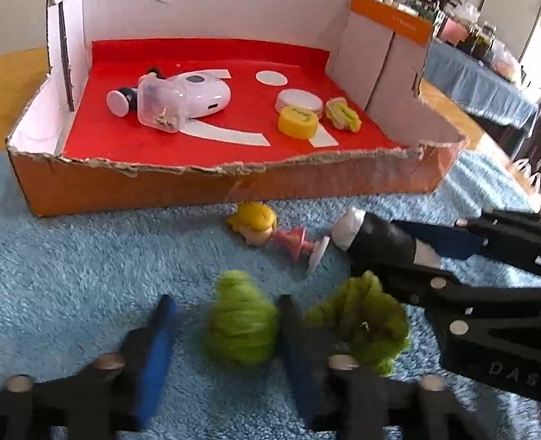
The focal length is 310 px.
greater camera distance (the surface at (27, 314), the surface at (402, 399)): The surface at (27, 314)
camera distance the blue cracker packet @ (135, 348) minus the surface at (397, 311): No blue cracker packet in view
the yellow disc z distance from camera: 22 cm
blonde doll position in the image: (270, 232)
